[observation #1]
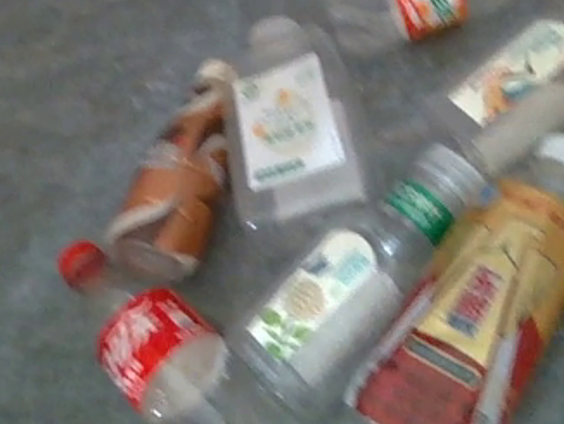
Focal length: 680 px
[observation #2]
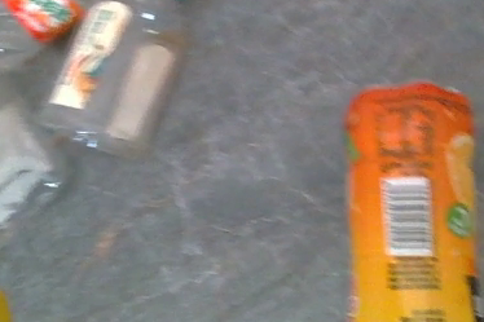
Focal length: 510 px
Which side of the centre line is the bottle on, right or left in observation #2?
Left.
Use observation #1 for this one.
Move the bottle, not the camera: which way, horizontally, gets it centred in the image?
Left.
